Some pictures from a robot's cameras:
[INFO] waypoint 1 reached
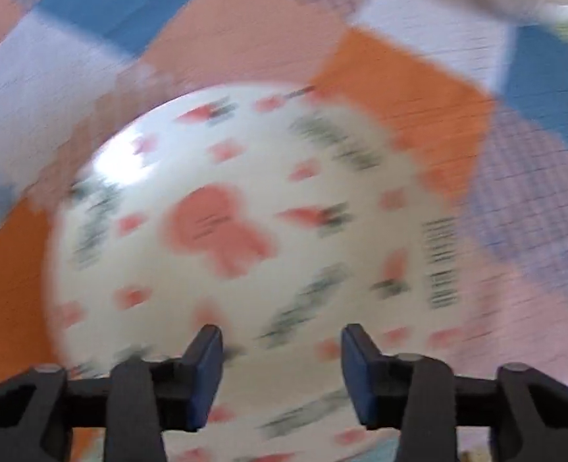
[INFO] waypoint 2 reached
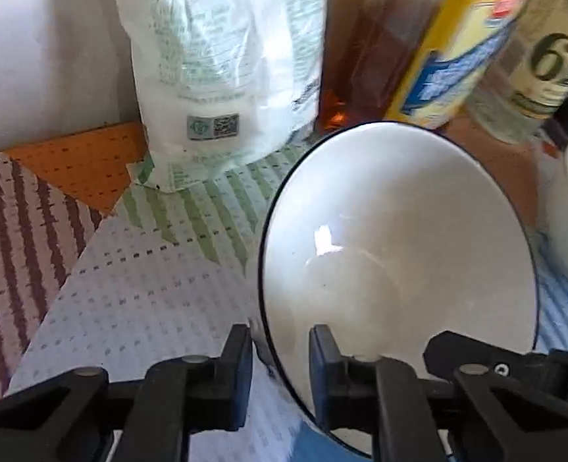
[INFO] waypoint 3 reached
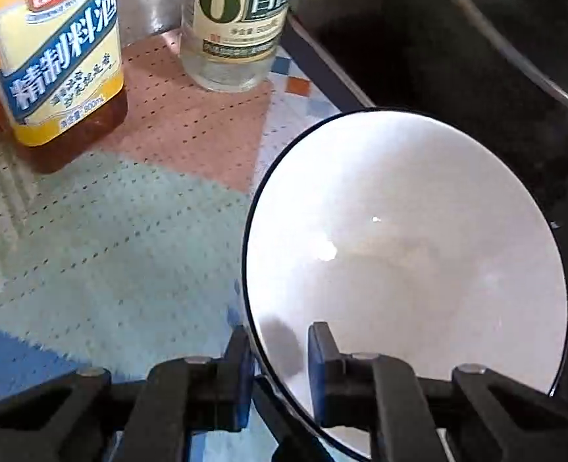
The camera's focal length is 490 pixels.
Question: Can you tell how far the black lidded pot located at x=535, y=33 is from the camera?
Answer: Approx. 10.1 inches.

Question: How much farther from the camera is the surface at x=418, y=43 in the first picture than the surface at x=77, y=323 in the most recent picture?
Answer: 4.3 inches.

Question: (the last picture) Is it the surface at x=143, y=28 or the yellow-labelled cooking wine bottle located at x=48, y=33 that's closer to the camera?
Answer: The yellow-labelled cooking wine bottle located at x=48, y=33.

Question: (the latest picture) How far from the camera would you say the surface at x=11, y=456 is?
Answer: Approx. 2.4 inches.

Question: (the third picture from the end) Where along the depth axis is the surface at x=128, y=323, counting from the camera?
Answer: Approx. 9.1 inches.

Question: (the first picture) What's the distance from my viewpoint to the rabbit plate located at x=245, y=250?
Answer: Approx. 10.0 inches.

